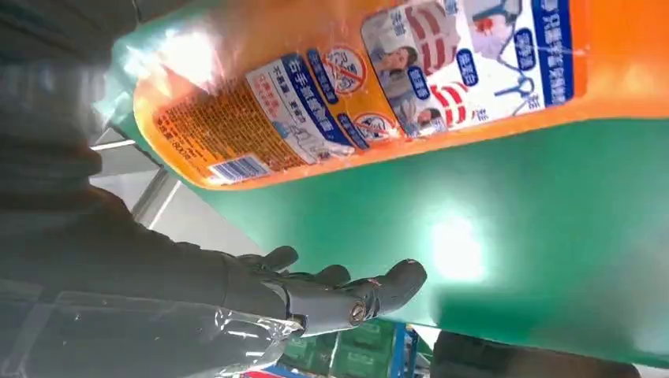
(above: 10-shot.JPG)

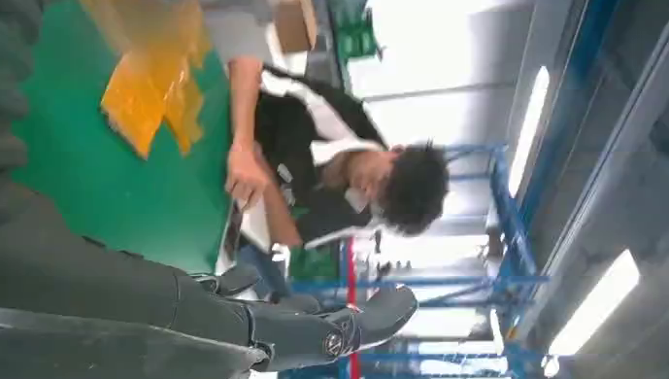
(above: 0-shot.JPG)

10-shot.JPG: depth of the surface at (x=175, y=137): 5.4 inches
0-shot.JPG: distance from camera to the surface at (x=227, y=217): 39.5 inches
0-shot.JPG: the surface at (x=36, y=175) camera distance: 18.4 inches
